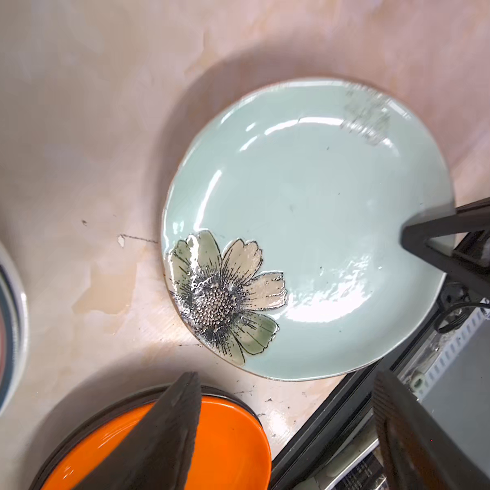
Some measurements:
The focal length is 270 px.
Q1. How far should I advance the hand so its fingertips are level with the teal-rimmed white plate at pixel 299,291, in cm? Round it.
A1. Close to 11 cm.

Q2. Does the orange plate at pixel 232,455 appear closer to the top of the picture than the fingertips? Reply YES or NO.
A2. NO.

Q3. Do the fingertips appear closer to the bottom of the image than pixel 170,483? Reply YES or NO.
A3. NO.

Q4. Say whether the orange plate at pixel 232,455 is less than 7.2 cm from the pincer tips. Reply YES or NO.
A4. NO

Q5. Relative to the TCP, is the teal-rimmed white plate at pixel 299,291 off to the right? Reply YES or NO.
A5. YES

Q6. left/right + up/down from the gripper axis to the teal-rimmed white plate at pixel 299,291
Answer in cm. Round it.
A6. You'd move 2 cm to the right and 4 cm down.

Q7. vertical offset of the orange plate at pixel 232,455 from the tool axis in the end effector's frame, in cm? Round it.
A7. The gripper's vertical error to the orange plate at pixel 232,455, expressed in its own frame, is 16 cm down.

